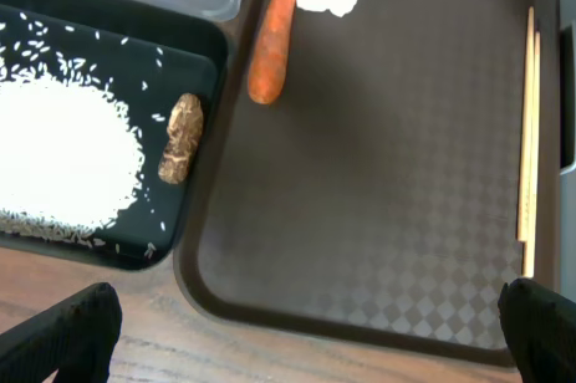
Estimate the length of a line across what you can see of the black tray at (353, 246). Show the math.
Actual span ≈ 29.9 cm
Edge pixels: (234, 107), (559, 161)
Apparent span = √((559 - 234)² + (161 - 107)²) = 329 px
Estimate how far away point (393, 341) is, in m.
0.30
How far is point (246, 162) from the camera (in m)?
0.32
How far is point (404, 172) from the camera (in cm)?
34.1
